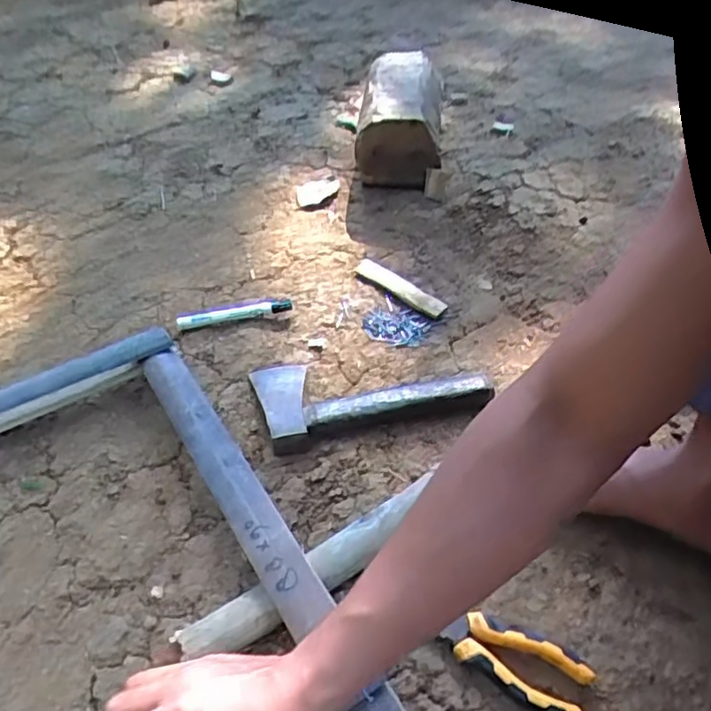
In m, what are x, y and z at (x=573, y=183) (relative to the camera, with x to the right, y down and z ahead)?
(0.370, -0.292, 1.085)

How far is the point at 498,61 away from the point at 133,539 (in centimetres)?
132.1

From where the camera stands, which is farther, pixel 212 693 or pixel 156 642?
pixel 156 642

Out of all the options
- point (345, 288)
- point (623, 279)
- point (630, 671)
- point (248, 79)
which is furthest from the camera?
point (248, 79)

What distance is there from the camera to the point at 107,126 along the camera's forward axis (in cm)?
121.4

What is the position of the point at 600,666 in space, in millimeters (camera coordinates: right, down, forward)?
(203, 257, 529)

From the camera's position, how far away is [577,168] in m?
1.131

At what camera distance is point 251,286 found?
0.861m

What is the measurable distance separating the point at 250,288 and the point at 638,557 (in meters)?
0.556

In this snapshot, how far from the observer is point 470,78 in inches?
54.95

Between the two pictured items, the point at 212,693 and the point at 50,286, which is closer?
the point at 212,693

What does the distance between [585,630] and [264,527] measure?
0.290 metres

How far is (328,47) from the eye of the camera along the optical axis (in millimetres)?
1410

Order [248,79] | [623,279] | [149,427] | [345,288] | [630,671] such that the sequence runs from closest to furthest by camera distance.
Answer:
[623,279]
[630,671]
[149,427]
[345,288]
[248,79]

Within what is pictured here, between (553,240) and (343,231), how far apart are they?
0.315 metres

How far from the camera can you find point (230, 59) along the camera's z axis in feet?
4.585

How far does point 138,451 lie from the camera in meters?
0.672

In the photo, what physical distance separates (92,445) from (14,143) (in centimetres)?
75.4

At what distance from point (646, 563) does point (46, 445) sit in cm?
61.1

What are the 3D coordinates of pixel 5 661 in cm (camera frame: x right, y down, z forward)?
(-29.4, 25.7, 53.8)

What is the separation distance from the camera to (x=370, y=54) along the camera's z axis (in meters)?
1.427

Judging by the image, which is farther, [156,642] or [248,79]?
[248,79]

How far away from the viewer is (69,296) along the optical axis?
33.59 inches
